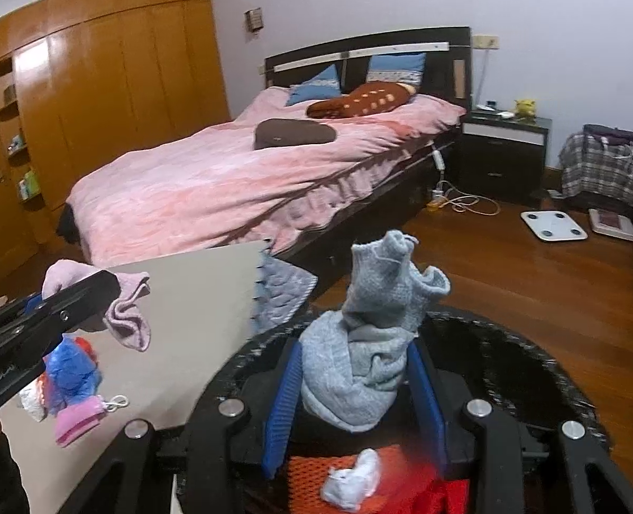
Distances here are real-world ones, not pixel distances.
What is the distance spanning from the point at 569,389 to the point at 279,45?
317.0cm

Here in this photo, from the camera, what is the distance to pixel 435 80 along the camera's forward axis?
1733 millimetres

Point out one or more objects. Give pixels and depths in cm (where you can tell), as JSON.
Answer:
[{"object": "orange mesh", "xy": [317, 479]}, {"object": "bunched grey sock", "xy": [365, 366], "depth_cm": 11.1}, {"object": "white tissue", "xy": [352, 483], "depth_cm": 27.2}]

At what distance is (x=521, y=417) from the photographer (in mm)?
246

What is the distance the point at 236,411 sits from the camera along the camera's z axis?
0.076 m

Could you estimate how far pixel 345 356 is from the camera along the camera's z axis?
0.375ft

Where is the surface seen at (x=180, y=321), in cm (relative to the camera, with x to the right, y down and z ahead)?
(-18.5, 8.5, 40.5)

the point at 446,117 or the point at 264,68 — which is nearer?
the point at 446,117

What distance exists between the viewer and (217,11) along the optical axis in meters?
2.787

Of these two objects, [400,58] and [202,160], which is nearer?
[202,160]

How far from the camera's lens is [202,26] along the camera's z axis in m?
2.797

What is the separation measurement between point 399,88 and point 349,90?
62.7cm

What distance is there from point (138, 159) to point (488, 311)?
6.395ft

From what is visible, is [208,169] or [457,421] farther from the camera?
[208,169]

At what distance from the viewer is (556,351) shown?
74.1cm

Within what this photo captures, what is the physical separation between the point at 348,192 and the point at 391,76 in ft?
3.721

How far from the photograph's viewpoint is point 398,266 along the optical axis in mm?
103

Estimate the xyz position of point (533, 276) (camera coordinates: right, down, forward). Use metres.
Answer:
(0.825, 0.069, 1.038)
